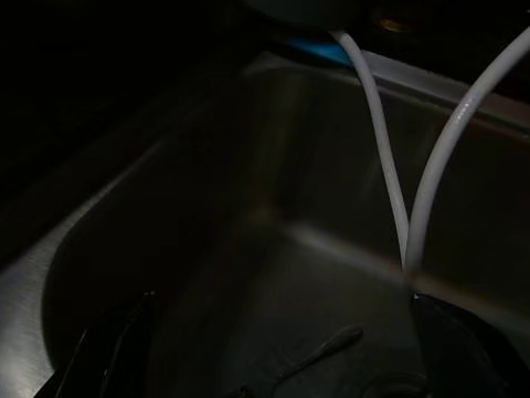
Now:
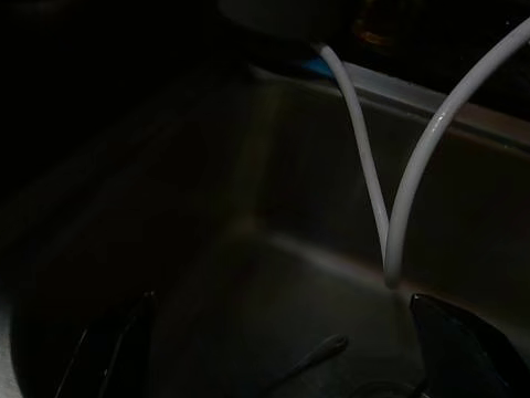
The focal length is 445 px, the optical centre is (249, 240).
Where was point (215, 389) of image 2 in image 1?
[231, 378]
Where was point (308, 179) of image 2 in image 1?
[325, 169]
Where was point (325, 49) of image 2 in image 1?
[344, 37]
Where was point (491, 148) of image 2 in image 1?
[512, 138]
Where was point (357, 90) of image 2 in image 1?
[376, 78]
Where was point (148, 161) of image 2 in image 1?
[169, 149]
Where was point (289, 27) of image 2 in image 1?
[309, 14]
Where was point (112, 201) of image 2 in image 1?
[134, 188]
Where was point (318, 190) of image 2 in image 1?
[334, 180]
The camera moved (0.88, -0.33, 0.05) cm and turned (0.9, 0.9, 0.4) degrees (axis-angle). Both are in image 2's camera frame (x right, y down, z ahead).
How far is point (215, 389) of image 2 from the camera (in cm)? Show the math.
In image 1: (231, 378)
Lens distortion: small
Without the rotation = (231, 378) rotated by (-0.9, -0.9, -0.4) degrees = (225, 386)
Disparity in x = 225 - 215 = 10 px
Pixels from centre = 225 - 249 = -24 px
Depth = (focal length × move right - pixels from centre × move ahead) / disparity = (445 × 0.88 - (-24) × 0.05) / 10 = (391.6 - (-1.2)) / 10 = 392.8 / 10 = 39.3 cm
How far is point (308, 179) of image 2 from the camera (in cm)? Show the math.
In image 1: (325, 169)
Lens distortion: small
Without the rotation = (325, 169) rotated by (-0.9, -0.9, -0.4) degrees = (317, 176)
Disparity in x = 317 - 308 = 9 px, too small to triangulate
Depth ≈ 44.0 cm
